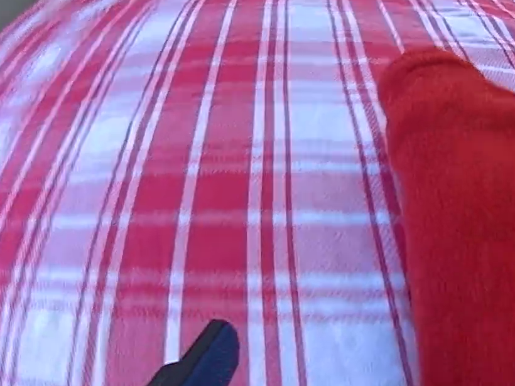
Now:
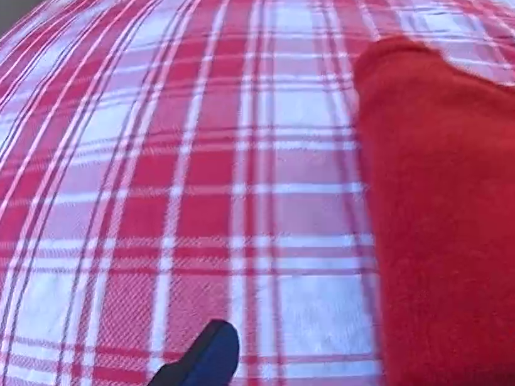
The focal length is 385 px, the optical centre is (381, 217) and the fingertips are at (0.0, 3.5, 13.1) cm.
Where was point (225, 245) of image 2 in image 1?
[241, 282]
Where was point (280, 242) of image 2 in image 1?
[301, 281]
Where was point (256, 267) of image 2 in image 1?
[276, 311]
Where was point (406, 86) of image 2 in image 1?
[442, 106]
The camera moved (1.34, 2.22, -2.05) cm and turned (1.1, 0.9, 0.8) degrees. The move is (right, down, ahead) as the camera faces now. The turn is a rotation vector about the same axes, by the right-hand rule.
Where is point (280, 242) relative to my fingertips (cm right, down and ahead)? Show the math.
In image 1: (301, 281)
Lens distortion: small
With the camera's turn undone = (301, 281) rotated by (-1.1, -0.9, -0.8) degrees = (295, 290)
Disparity in y = 290 - 242 = 48 px
Pixels from centre = 290 - 217 = 73 px
Depth = (focal length * move down - pixels from centre * move ahead) / disparity = (385 * 2.22 - 73 * (-2.05)) / 48 = (854.7 - (-149.65)) / 48 = 1004.35 / 48 = 20.9 cm
Right of the camera ~ -5.6 cm
Down from the camera ~ 1.4 cm
Offset = (right, down, depth) - fingertips = (-5.6, 1.4, 20.9) - (0.0, 3.5, 13.1) = (-5.6, -2.1, 7.8) cm
Between the fingers? no
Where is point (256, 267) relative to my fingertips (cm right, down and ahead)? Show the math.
In image 1: (276, 311)
Lens distortion: small
With the camera's turn undone = (276, 311) rotated by (-1.1, -0.9, -0.8) degrees = (270, 321)
Disparity in y = 321 - 267 = 54 px
Pixels from centre = 321 - 217 = 104 px
Depth = (focal length * move down - pixels from centre * move ahead) / disparity = (385 * 2.22 - 104 * (-2.05)) / 54 = (854.7 - (-213.2)) / 54 = 1067.9 / 54 = 19.8 cm
Right of the camera ~ -6.7 cm
Down from the camera ~ 2.7 cm
Offset = (right, down, depth) - fingertips = (-6.7, 2.7, 19.8) - (0.0, 3.5, 13.1) = (-6.7, -0.8, 6.7) cm
Between the fingers? no
